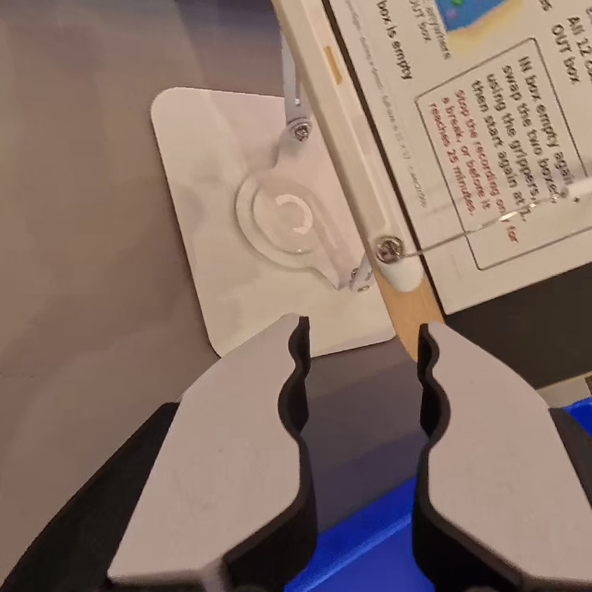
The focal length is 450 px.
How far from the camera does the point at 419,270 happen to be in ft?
0.645

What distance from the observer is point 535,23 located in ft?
0.616

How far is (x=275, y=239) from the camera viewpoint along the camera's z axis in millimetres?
365

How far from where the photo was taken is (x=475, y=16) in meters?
0.199

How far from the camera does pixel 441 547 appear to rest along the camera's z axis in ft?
0.211

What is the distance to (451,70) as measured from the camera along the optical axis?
201 mm

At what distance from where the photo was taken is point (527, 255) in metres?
0.180

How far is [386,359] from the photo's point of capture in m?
0.373

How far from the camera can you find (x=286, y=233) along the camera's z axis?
369 mm
